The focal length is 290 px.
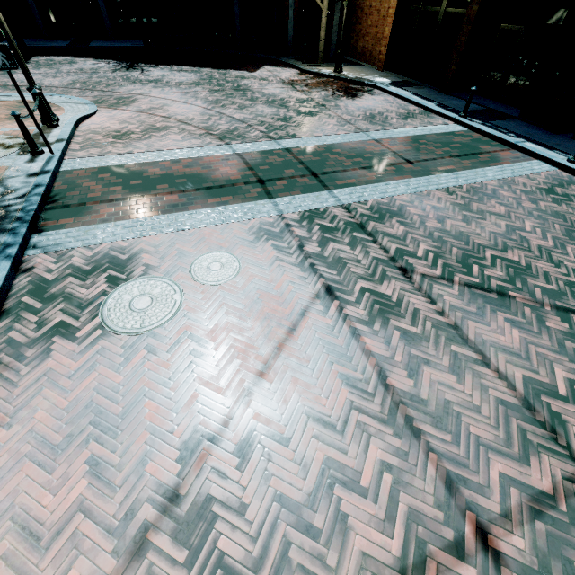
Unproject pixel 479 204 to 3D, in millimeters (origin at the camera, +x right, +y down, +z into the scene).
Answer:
(4034, -1748, 6047)

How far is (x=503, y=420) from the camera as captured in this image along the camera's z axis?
2.94m

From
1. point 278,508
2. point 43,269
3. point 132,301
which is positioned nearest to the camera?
point 278,508

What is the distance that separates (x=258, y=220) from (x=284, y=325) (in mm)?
2448

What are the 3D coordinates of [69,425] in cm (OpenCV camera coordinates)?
(-210, 133, 277)

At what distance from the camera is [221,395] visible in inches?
119

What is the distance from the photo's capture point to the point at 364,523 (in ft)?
7.64

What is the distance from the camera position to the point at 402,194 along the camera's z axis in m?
6.21

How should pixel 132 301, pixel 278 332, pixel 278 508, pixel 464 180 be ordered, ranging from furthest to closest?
pixel 464 180 > pixel 132 301 > pixel 278 332 > pixel 278 508

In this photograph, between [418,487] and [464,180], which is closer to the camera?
[418,487]

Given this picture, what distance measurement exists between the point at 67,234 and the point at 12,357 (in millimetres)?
2365

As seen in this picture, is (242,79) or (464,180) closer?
(464,180)

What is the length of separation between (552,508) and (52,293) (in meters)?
5.94

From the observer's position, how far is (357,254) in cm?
473

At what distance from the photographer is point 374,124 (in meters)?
9.51

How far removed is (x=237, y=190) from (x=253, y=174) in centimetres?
84

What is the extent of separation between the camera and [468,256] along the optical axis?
15.8 ft

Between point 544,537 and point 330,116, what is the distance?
36.3 ft

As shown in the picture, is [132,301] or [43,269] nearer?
[132,301]

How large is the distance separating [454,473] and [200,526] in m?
2.23

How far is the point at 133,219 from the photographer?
5.20m

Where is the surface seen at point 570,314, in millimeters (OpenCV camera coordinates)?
(3922, 368, 3990)

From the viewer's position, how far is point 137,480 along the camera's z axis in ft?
8.14
